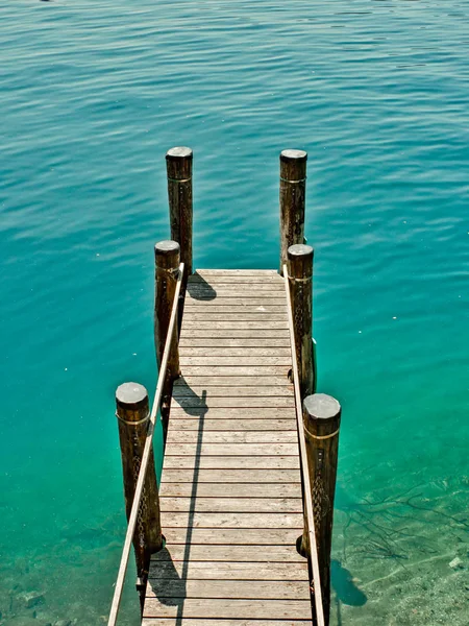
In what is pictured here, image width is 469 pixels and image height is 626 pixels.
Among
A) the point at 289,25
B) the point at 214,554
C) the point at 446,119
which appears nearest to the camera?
the point at 214,554

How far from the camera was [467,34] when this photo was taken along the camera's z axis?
102ft

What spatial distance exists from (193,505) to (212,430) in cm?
119

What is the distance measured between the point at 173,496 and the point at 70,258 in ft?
30.2

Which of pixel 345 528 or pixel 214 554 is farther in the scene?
pixel 345 528

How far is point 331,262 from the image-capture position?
1557 cm

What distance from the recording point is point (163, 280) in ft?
29.7

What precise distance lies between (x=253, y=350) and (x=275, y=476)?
98.1 inches

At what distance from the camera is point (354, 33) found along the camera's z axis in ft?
104

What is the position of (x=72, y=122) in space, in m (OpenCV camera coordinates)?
(-4.80, -5.63, 22.19)

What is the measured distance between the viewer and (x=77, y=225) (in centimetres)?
1677

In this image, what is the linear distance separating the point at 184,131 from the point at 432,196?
7387 millimetres

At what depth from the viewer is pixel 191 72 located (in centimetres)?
2664

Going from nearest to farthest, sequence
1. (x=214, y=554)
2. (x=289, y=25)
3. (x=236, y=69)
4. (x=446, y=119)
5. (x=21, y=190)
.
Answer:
(x=214, y=554), (x=21, y=190), (x=446, y=119), (x=236, y=69), (x=289, y=25)

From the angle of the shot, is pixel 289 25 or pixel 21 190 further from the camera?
pixel 289 25

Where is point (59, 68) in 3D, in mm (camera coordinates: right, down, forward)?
(-6332, -8864, 27172)

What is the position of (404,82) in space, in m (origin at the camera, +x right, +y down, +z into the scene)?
(5.68, -7.66, 24.97)

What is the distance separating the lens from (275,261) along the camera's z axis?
15.7m

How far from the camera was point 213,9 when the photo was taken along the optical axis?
3766 centimetres

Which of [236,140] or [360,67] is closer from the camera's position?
[236,140]

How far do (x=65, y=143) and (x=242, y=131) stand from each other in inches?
195

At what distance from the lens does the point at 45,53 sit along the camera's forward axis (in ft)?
95.0

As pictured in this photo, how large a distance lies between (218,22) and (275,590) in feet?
106
